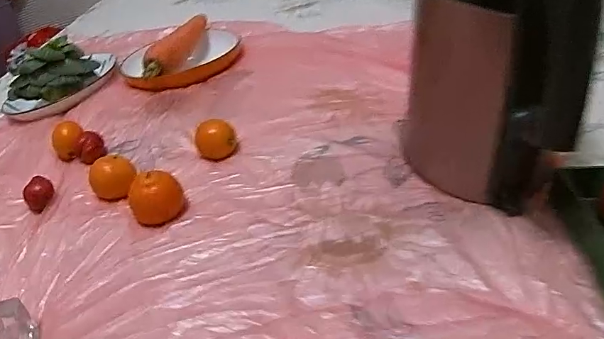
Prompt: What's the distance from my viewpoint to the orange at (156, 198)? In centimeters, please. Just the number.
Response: 32.5

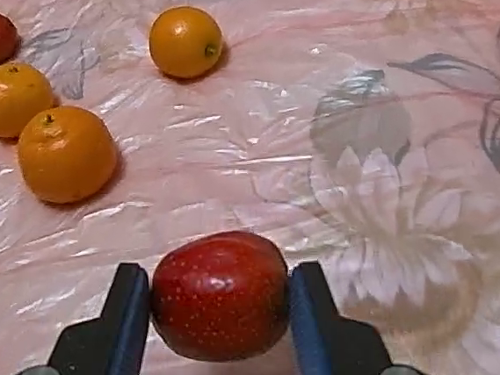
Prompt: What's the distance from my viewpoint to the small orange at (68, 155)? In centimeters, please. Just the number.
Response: 22.1

